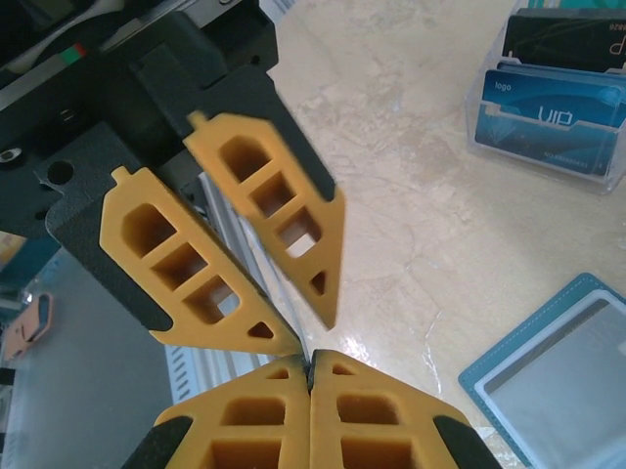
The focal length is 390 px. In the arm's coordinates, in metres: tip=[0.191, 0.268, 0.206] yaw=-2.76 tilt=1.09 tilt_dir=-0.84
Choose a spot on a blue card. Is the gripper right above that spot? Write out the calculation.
Blue card: at (549, 112)
Where the gripper would land: (489, 417)
Gap right in the image ≈ 0.082 m
Gap up in the image ≈ 0.176 m
Image right, in the arm's axes = (cos(yaw), sin(yaw)) = (cos(-2.76), sin(-2.76)) = (-0.928, -0.372)
Image up, in the arm's axes = (-sin(yaw), cos(yaw)) = (0.372, -0.928)
Move = gap right × image right + gap up × image up = 0.082 × (-0.928, -0.372) + 0.176 × (0.372, -0.928) = (-0.011, -0.194) m
Goal = tip + move = (0.191, 0.268) + (-0.011, -0.194) = (0.180, 0.074) m
Distance to move = √((-0.011)² + (-0.194)²) = 0.194 m
Lined up (within 0.02 m)? 0.194 ≥ 0.02, so no
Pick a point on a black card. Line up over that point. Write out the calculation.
Black card: at (563, 39)
Where the gripper would land: (489, 417)
Gap right in the image ≈ 0.102 m
Gap up in the image ≈ 0.211 m
Image right, in the arm's axes = (cos(yaw), sin(yaw)) = (cos(-2.76), sin(-2.76)) = (-0.928, -0.372)
Image up, in the arm's axes = (-sin(yaw), cos(yaw)) = (0.372, -0.928)
Move = gap right × image right + gap up × image up = 0.102 × (-0.928, -0.372) + 0.211 × (0.372, -0.928) = (-0.016, -0.234) m
Goal = tip + move = (0.191, 0.268) + (-0.016, -0.234) = (0.175, 0.034) m
Distance to move = √((-0.016)² + (-0.234)²) = 0.235 m
Lined up before the move (within 0.02 m)? 0.235 ≥ 0.02, so no
